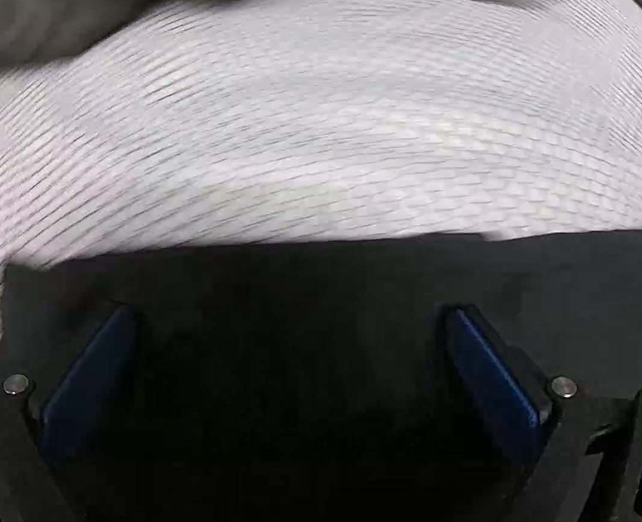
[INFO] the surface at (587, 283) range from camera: 13.9 centimeters
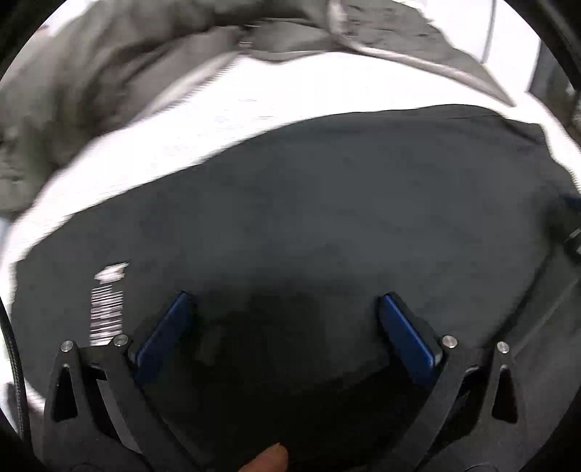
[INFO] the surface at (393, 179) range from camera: 14.7 centimeters
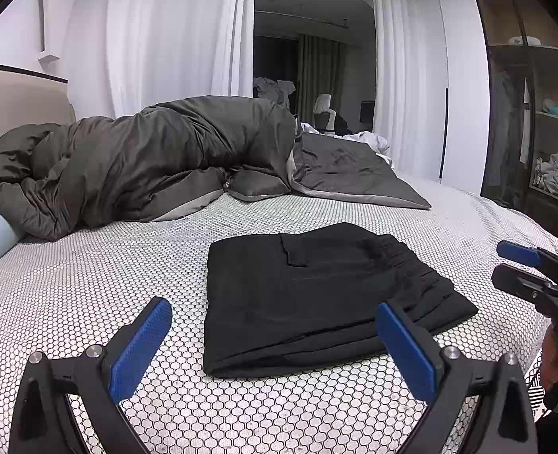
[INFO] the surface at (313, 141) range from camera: 126.1 centimeters
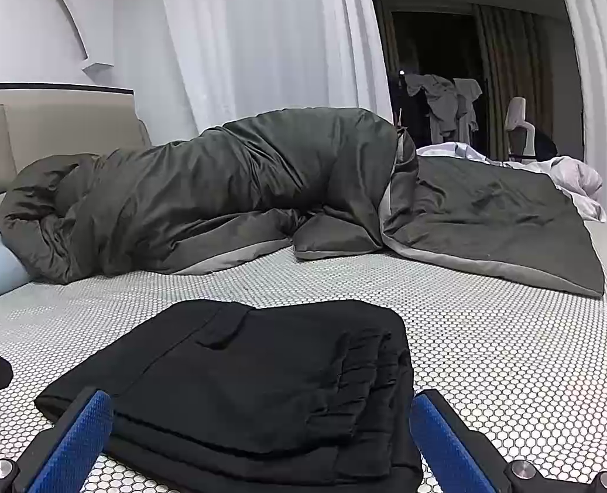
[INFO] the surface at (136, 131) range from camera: 199.5 centimeters
